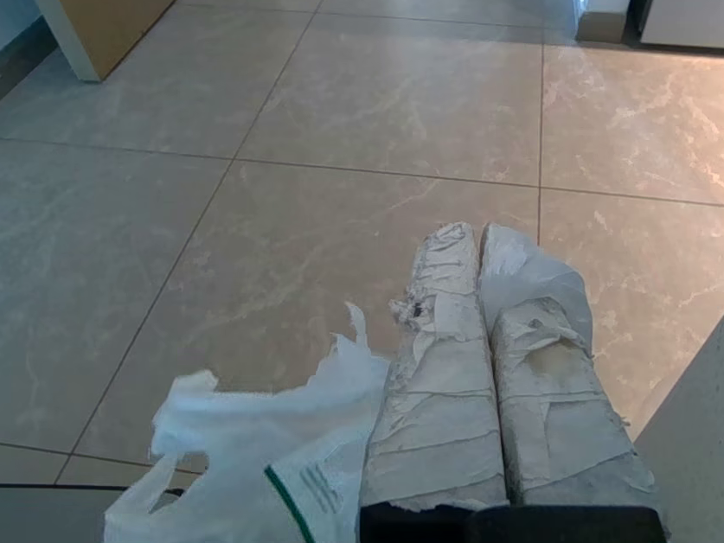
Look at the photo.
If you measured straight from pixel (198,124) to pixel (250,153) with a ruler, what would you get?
About 16.7 cm apart.
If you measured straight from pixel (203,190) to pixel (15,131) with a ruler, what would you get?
About 50.5 cm apart.
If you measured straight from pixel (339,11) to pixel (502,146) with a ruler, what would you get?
About 72.8 cm apart.
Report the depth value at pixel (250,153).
Roughly 120.8 cm from the viewpoint.
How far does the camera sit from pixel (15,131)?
Looks like 131.8 cm.
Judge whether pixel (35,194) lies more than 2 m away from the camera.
No.
